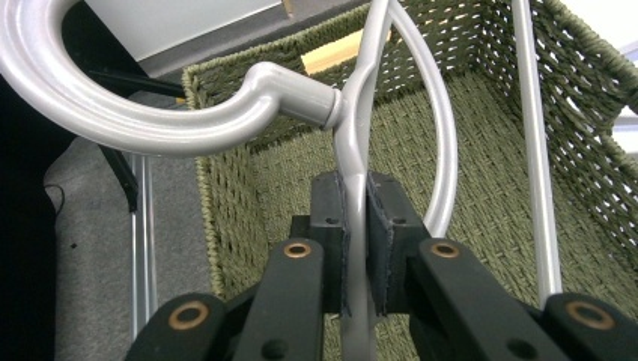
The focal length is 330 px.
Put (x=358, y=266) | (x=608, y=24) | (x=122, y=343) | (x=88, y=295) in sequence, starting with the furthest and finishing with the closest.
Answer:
(x=88, y=295) > (x=122, y=343) > (x=608, y=24) > (x=358, y=266)

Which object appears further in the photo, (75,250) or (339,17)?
(75,250)

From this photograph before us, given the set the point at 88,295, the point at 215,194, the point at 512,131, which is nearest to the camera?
the point at 215,194

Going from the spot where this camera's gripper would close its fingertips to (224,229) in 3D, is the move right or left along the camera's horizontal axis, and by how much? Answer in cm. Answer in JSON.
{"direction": "left", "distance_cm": 6.8}

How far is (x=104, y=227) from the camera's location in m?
1.122

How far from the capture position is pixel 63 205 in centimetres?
120.9

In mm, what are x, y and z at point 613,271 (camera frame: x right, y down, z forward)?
(206, 64, 228)

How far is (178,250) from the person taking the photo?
1024 mm

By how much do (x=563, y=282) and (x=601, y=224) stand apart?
52 millimetres

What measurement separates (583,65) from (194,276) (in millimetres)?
1010

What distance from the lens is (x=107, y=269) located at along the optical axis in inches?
41.22

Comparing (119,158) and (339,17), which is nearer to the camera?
(339,17)

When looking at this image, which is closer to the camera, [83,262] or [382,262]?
[382,262]

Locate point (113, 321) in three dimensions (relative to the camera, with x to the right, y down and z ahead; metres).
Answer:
(-0.615, 0.420, 0.968)

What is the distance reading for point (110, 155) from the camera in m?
1.071

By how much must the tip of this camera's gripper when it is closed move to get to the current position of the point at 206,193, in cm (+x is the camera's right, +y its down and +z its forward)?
(-7.8, 0.0, 8.4)

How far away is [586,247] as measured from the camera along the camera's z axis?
23.8cm

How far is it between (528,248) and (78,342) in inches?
47.39

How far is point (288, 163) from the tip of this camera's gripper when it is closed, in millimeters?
221

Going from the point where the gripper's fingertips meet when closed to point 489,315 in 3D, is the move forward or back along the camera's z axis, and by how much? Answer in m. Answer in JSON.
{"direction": "back", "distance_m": 0.060}

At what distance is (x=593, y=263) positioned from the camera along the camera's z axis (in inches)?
9.18

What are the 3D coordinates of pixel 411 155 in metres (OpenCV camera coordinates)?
(0.085, -0.023, 0.301)

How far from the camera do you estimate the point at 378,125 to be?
0.323 meters

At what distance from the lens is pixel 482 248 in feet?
0.833

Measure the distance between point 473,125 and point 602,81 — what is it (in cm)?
11.2

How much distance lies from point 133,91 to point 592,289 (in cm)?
130.8

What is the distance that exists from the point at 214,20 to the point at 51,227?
952mm
